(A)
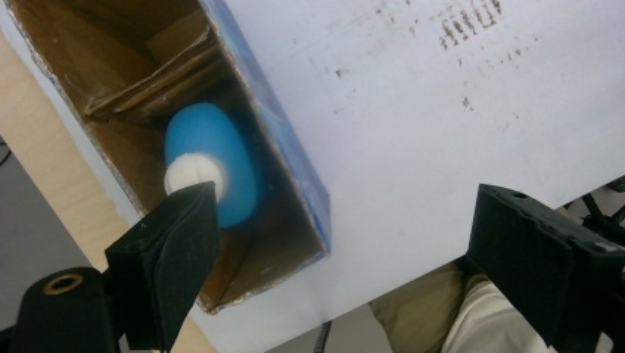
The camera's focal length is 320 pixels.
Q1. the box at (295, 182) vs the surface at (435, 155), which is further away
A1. the surface at (435, 155)

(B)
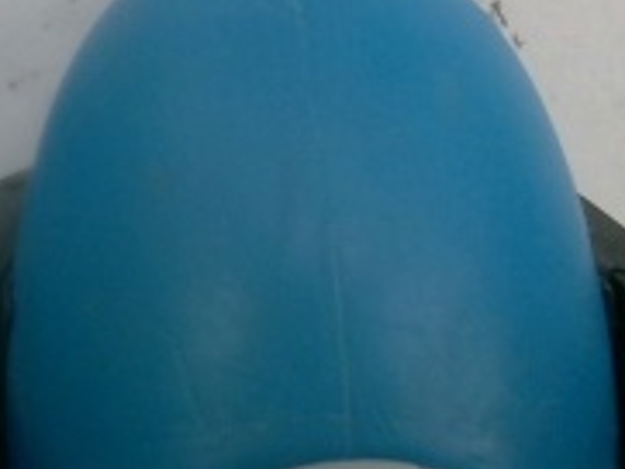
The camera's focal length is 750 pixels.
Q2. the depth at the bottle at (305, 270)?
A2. 0.071 m

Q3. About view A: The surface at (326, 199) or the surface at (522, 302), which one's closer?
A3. the surface at (522, 302)

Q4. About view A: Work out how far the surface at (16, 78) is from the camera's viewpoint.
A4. 0.373 m

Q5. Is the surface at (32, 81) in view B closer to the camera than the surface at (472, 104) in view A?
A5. yep

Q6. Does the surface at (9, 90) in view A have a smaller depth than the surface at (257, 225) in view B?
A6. nope

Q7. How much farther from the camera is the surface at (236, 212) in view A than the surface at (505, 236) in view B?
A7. 0.120 m

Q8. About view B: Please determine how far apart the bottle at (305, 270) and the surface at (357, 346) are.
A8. 0.008 m

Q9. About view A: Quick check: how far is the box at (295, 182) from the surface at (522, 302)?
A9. 0.140 m

